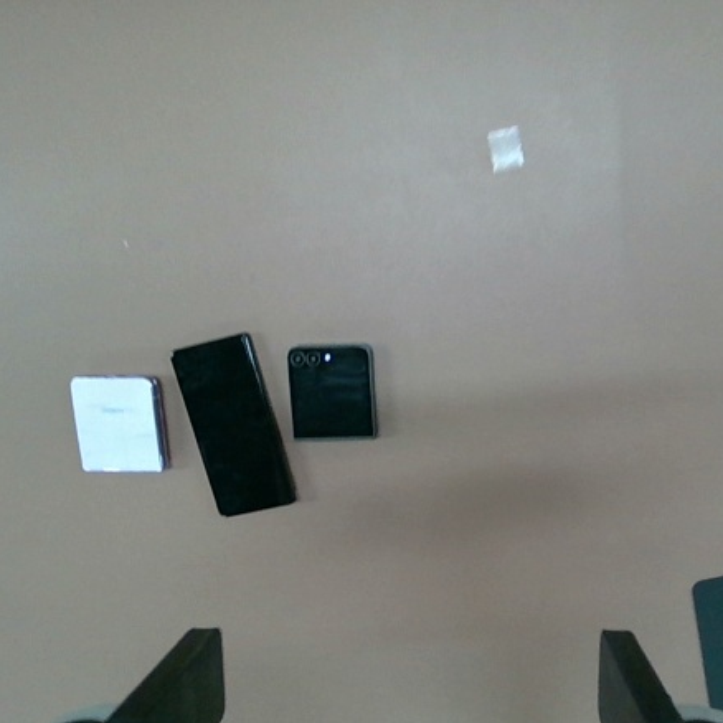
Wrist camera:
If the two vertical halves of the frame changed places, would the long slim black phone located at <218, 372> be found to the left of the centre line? No
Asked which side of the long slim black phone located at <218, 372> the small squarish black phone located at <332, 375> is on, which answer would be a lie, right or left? Left
